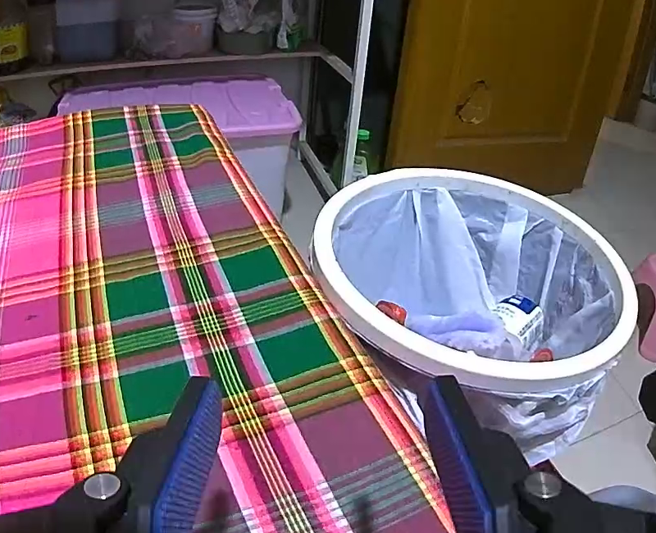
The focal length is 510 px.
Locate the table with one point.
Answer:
[3, 305]

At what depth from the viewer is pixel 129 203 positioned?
1.218 ft

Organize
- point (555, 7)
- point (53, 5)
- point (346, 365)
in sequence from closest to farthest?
point (346, 365) → point (53, 5) → point (555, 7)

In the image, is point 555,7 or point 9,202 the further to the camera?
point 555,7

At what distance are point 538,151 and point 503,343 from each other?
1.270 m

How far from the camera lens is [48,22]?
1.018 meters

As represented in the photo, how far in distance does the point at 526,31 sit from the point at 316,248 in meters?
1.161

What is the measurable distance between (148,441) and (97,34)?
1.255m

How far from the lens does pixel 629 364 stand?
0.994 meters

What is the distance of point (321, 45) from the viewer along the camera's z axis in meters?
1.279

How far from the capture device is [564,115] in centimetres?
140.1

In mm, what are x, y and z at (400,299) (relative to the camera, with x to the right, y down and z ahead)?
(66, 31, 458)

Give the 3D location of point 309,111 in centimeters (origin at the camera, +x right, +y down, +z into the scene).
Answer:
(-5.6, -47.1, 148.2)

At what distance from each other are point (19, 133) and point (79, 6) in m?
0.781

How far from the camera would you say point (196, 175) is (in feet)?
1.358

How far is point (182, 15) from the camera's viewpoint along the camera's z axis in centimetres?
108.9

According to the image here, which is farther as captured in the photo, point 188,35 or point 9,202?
point 188,35

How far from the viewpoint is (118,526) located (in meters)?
0.068
